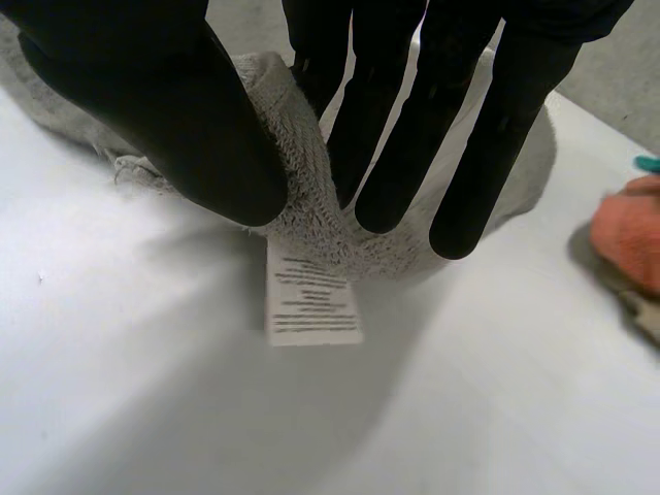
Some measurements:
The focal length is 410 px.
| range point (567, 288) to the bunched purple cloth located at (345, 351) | not in this picture |
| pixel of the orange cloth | (629, 232) |
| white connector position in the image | not in view |
